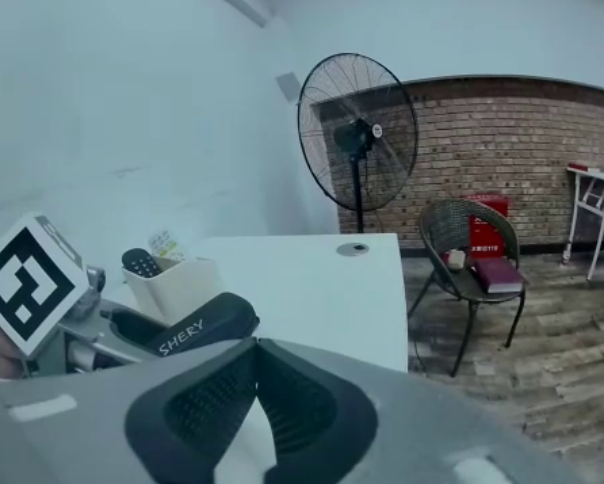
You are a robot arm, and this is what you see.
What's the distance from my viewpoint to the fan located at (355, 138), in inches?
37.4 inches.
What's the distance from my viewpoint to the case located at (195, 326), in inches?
6.3 inches.
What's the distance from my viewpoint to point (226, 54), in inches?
31.0 inches.
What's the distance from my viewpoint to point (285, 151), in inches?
53.2 inches.
